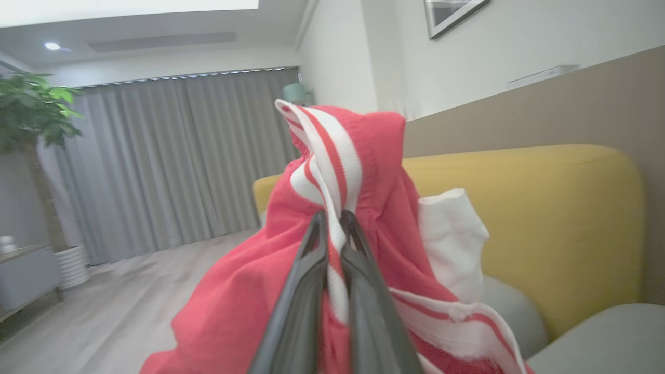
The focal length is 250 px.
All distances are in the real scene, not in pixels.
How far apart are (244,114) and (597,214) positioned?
3.529 meters

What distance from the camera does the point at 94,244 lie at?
9.567 feet

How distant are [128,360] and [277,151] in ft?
9.098

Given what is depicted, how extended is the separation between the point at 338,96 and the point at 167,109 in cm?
222.6

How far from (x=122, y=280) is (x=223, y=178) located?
1.553 meters

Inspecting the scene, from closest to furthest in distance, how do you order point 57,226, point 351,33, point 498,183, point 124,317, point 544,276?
1. point 544,276
2. point 498,183
3. point 124,317
4. point 351,33
5. point 57,226

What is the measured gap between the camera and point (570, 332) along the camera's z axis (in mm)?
481

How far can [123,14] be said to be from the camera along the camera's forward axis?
2.250 meters

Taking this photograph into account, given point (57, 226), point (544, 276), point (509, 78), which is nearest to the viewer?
point (544, 276)

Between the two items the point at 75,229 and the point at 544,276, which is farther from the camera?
the point at 75,229

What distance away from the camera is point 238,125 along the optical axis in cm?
335.2

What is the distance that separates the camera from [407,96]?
1.872m

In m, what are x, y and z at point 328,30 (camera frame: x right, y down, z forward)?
(-0.046, -1.584, 2.352)

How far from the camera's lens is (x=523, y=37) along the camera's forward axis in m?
1.056

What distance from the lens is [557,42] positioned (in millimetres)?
942

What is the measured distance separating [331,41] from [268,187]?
152.6cm

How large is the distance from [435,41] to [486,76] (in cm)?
45.8

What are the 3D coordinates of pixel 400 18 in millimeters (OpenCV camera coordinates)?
(478, -1293, 1782)

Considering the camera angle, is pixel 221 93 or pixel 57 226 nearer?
pixel 57 226

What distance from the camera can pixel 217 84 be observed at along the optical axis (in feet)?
10.670

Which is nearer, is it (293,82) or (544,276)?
(544,276)

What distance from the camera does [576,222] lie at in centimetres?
56.2

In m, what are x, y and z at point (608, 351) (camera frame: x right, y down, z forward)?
(0.455, 0.253, 0.389)
